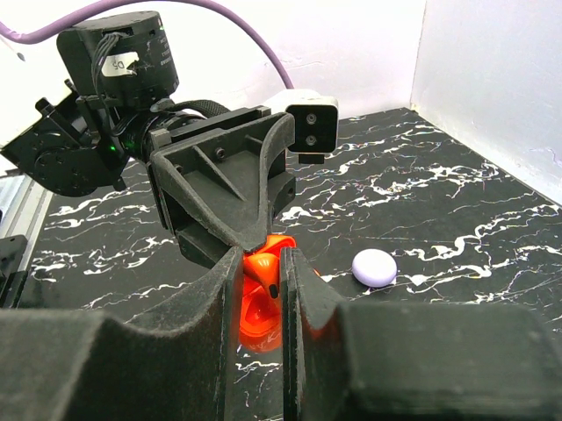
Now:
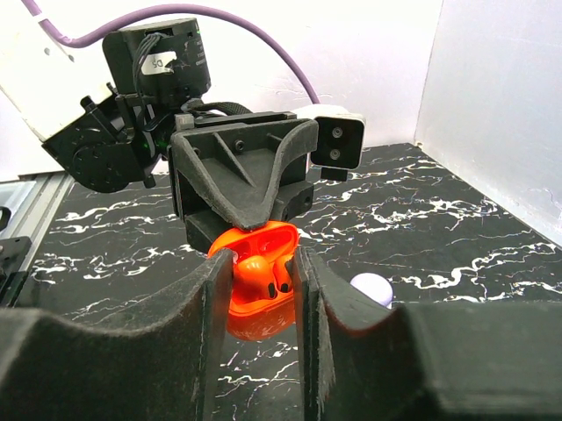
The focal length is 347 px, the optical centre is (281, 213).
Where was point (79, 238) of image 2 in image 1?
[75, 232]
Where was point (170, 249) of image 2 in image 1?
[169, 237]
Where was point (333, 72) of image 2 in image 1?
[322, 38]
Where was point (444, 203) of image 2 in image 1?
[444, 170]
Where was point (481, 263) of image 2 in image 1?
[484, 230]
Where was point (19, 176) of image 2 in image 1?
[7, 172]
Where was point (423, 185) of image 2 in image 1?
[422, 152]
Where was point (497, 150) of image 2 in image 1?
[497, 110]
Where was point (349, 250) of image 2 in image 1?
[350, 225]
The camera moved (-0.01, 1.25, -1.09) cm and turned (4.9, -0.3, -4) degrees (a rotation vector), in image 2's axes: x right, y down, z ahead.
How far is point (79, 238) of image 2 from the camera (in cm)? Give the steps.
In image 1: (75, 232)
Lens distortion: small
With the camera's turn undone = (75, 232) rotated by (-4.9, 0.3, 4) degrees = (74, 247)
Disparity in y = 247 - 238 = 9 px, too small to triangulate
Estimated depth: about 50.3 cm
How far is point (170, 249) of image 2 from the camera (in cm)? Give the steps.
In image 1: (169, 237)
Lens distortion: small
With the camera's turn undone = (169, 237) rotated by (-4.9, 0.3, 4) degrees = (168, 259)
Disparity in y = 259 - 249 = 10 px
Pixels from centre = 259 - 213 = 46 px
Depth = (focal length * move down - pixels from centre * move ahead) / disparity = (347 * 1.25 - 46 * (-1.09)) / 10 = (433.75 - (-50.14)) / 10 = 483.89 / 10 = 48.4 cm
